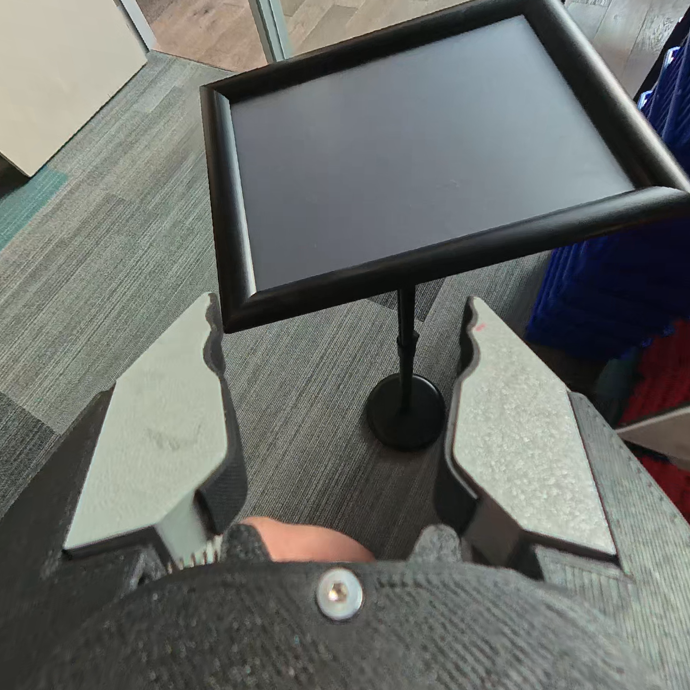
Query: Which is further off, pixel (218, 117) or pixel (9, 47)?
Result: Pixel (9, 47) is the farther one.
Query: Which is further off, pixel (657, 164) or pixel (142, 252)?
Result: Pixel (142, 252) is the farther one.
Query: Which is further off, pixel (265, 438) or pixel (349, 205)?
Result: Pixel (265, 438) is the farther one.
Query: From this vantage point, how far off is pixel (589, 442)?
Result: I'd estimate 77 millimeters.
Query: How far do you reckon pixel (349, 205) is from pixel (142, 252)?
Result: Around 1588 millimeters.
